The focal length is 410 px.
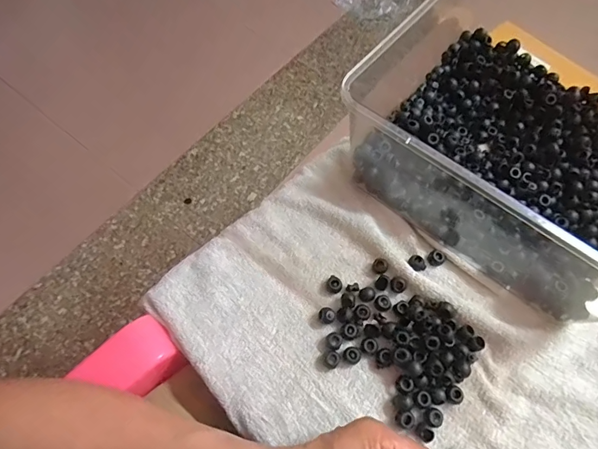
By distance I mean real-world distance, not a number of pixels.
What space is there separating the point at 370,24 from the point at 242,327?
1.24m

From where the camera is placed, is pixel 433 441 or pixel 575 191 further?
pixel 575 191

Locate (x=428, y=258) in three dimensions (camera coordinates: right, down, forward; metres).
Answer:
(0.130, 0.034, 0.413)

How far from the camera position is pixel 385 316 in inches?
15.44

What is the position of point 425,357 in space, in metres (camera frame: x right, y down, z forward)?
(0.113, 0.118, 0.366)

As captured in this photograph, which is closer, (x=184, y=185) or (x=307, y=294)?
(x=307, y=294)

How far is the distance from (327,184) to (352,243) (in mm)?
74

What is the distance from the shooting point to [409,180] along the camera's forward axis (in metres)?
0.43

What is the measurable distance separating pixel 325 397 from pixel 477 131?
1.126ft

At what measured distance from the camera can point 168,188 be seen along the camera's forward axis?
39.73 inches

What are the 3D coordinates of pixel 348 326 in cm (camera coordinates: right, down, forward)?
(4.6, 9.3, 37.7)

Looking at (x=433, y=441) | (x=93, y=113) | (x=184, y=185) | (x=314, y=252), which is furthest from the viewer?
(x=93, y=113)

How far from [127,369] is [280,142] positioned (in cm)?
82.3

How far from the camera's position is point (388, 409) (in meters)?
0.36

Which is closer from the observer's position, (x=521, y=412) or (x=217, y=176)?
(x=521, y=412)

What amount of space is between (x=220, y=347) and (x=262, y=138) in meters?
0.81

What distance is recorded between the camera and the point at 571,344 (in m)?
0.38

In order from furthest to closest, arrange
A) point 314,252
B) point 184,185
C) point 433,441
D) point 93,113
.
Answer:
point 93,113 > point 184,185 > point 314,252 > point 433,441

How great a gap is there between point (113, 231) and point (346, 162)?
69.3 centimetres

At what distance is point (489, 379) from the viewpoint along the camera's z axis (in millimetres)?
371

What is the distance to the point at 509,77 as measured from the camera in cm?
48.7

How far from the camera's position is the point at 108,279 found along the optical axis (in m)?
0.90

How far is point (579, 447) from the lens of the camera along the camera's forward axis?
0.35m
